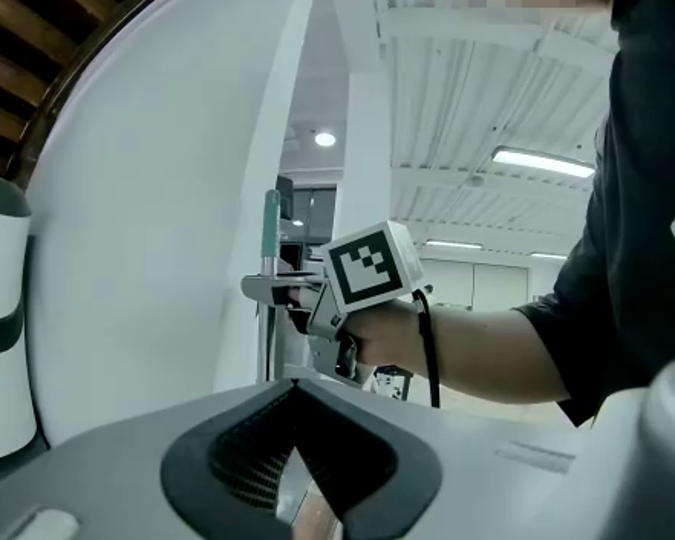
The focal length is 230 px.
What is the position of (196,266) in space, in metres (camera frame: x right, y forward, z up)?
(-0.191, 0.277, 0.004)

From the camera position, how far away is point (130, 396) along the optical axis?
26.5cm

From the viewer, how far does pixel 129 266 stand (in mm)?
298

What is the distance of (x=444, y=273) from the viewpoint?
5.210 m

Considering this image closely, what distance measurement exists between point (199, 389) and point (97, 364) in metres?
0.286

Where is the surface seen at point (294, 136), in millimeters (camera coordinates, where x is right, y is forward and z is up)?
(-1062, 5678, 3649)

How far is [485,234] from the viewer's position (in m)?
4.256

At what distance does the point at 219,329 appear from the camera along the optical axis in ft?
0.862

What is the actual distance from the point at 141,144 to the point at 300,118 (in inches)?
207.81

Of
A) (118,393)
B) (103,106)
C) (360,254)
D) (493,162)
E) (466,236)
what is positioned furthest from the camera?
(466,236)

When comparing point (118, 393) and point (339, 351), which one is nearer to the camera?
point (339, 351)

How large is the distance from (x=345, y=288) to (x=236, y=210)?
0.186 meters

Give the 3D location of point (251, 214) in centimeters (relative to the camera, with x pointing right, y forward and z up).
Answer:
(-12.3, 31.3, 8.1)

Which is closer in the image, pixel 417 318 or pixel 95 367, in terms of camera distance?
pixel 417 318

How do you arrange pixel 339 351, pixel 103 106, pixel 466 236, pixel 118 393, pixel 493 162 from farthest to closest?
pixel 466 236 → pixel 493 162 → pixel 103 106 → pixel 118 393 → pixel 339 351

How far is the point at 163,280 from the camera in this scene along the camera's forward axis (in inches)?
11.10

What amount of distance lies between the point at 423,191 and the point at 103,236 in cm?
365.2

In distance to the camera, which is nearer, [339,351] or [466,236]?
[339,351]

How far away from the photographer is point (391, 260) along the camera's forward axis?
194 mm

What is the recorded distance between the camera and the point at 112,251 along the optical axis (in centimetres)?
31.2

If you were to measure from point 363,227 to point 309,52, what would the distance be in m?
3.476

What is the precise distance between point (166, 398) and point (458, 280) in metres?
5.692

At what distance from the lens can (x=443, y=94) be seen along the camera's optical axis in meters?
1.606
